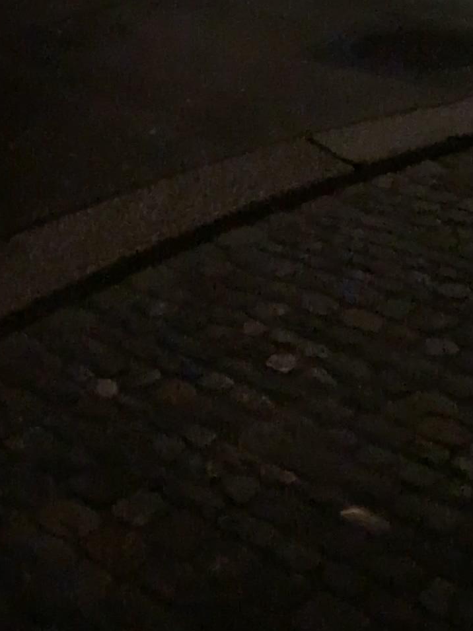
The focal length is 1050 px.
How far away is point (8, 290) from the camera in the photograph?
276cm

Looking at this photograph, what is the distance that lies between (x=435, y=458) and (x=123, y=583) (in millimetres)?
665

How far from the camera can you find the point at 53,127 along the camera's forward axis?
364cm

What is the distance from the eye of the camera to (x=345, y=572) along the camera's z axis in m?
1.86

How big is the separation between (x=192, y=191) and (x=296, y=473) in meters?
1.38

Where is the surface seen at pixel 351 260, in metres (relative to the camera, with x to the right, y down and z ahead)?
(0.32, -0.15, 2.91)

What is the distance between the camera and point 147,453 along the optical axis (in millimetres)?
2208

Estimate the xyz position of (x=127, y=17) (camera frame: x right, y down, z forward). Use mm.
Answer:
(-499, -1356, 4741)

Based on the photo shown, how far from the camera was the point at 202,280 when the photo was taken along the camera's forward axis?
2854mm

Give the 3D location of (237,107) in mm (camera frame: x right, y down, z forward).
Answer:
(0, -772, 3864)

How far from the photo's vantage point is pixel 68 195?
3.21 metres

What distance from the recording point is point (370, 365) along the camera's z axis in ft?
8.04

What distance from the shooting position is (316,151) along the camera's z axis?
140 inches

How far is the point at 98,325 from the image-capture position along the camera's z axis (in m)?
2.67
